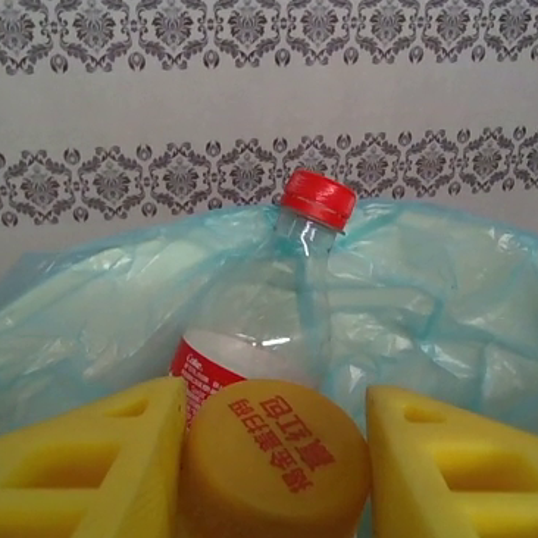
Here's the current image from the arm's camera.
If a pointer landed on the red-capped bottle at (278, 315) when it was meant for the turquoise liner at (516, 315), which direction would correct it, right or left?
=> right
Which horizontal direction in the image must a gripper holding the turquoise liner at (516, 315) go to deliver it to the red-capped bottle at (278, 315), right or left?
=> left
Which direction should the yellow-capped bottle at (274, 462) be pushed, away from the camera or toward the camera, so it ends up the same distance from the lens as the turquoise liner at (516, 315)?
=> away from the camera
